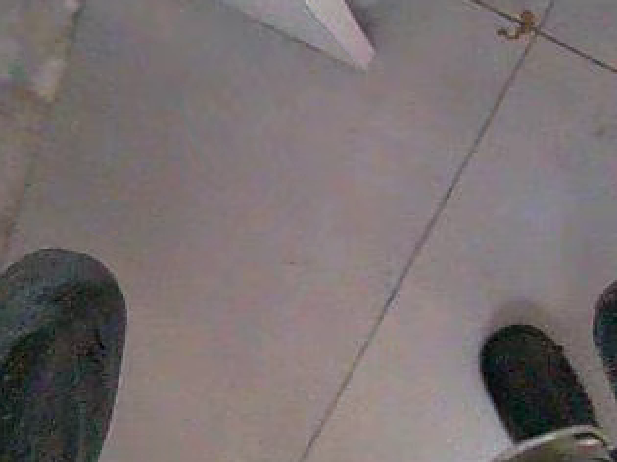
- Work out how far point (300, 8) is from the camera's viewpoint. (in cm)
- 42.1 cm
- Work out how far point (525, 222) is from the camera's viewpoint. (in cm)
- 64.4 cm
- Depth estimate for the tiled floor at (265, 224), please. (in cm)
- 69.1 cm
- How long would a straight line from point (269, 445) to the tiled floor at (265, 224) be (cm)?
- 20.0 cm
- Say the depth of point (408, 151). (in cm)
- 65.7 cm
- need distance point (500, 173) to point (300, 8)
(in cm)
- 28.2 cm
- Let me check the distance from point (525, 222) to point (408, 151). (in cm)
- 11.1 cm
